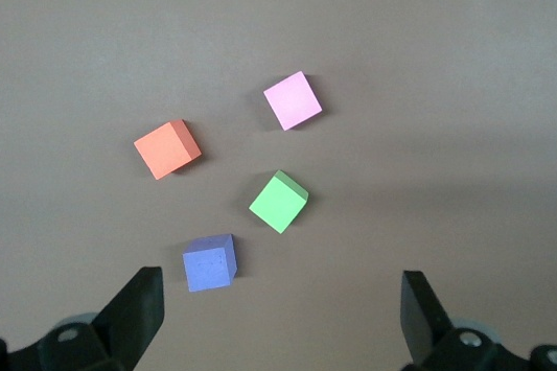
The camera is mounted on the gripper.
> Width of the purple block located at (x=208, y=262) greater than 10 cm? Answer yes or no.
No.
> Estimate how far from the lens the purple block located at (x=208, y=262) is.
587 mm.
